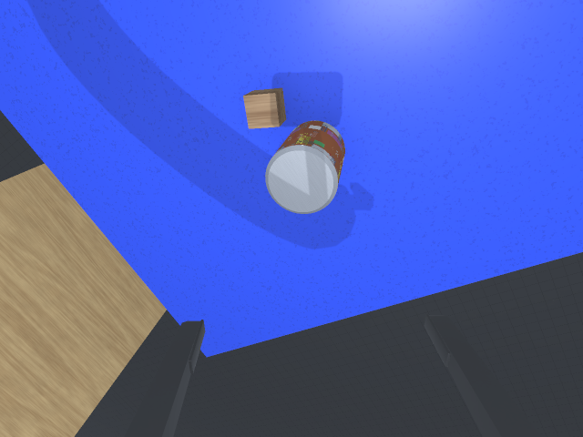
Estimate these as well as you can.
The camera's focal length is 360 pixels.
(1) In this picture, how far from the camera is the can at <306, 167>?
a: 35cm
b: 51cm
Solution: a
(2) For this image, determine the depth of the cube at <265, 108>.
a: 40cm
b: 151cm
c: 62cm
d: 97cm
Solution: a
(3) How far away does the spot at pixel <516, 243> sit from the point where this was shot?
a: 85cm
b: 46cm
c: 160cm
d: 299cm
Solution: b
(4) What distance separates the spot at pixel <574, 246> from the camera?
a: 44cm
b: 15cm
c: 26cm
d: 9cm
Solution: a
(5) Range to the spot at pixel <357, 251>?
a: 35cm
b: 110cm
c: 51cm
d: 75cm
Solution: c
